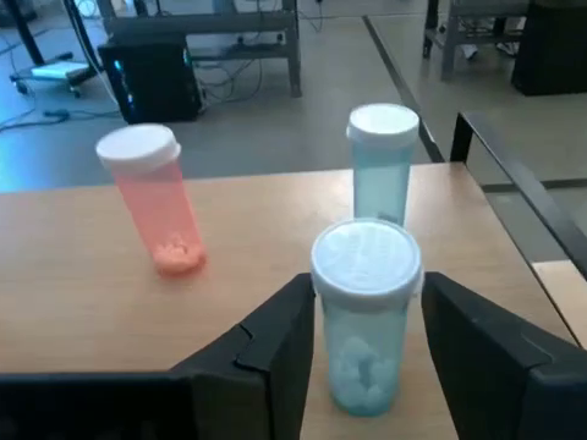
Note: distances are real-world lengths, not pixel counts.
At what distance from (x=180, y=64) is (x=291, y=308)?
276.6 centimetres

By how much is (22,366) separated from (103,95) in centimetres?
343.1

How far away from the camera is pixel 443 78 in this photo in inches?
117.51

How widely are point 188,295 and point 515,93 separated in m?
3.168

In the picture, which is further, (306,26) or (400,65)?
(306,26)

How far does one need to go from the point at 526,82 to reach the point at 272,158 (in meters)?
2.070

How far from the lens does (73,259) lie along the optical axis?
196 mm

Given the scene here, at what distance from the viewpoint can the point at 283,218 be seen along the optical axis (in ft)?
0.676

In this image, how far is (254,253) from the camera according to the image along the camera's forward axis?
188 millimetres

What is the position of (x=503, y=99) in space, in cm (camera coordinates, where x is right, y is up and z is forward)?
(147.9, 85.1, 264.2)

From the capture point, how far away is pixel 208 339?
0.154 meters

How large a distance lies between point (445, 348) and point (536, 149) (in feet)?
8.052

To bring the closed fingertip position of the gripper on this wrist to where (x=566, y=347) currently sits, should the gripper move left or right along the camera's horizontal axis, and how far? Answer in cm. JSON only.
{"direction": "right", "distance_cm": 2.2}

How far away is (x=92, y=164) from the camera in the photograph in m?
2.389

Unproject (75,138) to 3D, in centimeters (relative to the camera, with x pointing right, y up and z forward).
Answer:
(-136.7, 51.3, 265.3)

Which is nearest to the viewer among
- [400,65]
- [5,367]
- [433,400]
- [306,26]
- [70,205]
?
[433,400]

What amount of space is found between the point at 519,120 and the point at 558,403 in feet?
9.212

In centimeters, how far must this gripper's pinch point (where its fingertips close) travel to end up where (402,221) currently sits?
7.4

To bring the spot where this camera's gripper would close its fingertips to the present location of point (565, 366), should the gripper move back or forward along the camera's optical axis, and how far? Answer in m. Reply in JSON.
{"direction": "back", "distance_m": 0.053}

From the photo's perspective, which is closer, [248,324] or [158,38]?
[248,324]

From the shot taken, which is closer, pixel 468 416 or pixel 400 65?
pixel 468 416

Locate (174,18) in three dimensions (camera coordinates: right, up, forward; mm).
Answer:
(-785, 1339, 2726)

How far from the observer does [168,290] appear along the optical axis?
175 millimetres

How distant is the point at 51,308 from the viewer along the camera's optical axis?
0.569ft

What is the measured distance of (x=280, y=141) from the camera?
2412 mm

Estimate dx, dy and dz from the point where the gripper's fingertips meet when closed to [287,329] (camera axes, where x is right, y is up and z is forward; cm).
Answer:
(-2.3, -0.1, -3.4)

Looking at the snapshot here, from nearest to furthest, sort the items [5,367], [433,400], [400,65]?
[433,400] → [5,367] → [400,65]
